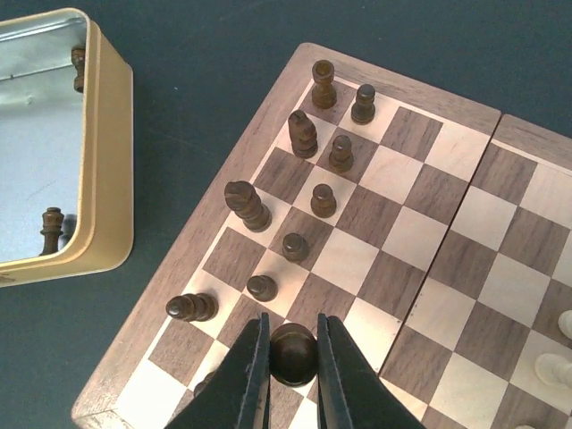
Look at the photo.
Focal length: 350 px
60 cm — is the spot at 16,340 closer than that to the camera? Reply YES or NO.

YES.

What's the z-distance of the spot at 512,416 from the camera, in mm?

That's 174 mm.

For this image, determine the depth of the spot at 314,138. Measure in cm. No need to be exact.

21 cm or so.

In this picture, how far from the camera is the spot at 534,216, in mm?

Looks like 197 mm.

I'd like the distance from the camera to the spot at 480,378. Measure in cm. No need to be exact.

The camera is 18 cm from the spot at 480,378.

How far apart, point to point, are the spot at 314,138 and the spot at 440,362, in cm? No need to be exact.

Roughly 14 cm.

